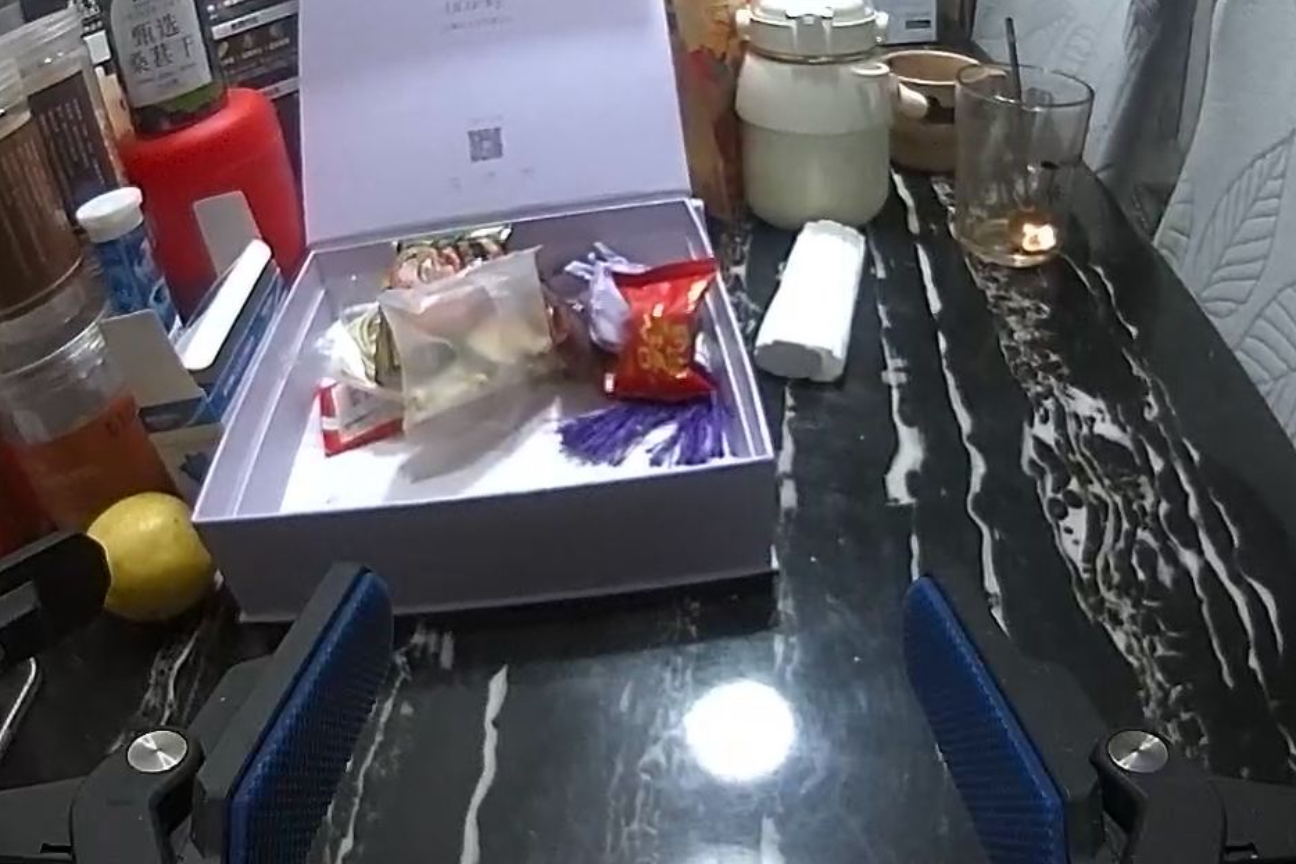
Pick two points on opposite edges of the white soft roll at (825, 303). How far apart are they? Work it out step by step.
Physical span ~ 4.4 cm
Endpoints: (773, 294), (855, 309)
Apparent span = sqrt((855 - 773)**2 + (309 - 294)**2) = 83 px
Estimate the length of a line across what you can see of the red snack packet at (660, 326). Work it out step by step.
Physical span ~ 6.6 cm
Endpoints: (659, 402), (661, 265)
Apparent span = sqrt((661 - 659)**2 + (402 - 265)**2) = 137 px
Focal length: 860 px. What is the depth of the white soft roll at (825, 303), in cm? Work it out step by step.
Depth = focal length * physical span / apparent span = 860 * 4.4 / 83 = 45.6 cm
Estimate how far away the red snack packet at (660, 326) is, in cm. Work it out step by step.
Depth = focal length * physical span / apparent span = 860 * 6.6 / 137 = 41.4 cm
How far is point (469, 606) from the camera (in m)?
0.318
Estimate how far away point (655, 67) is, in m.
0.474
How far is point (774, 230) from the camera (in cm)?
54.9
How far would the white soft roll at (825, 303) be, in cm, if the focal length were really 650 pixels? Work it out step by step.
Depth = focal length * physical span / apparent span = 650 * 4.4 / 83 = 34.5 cm
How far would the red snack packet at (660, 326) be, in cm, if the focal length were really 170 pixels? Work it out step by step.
Depth = focal length * physical span / apparent span = 170 * 6.6 / 137 = 8.2 cm
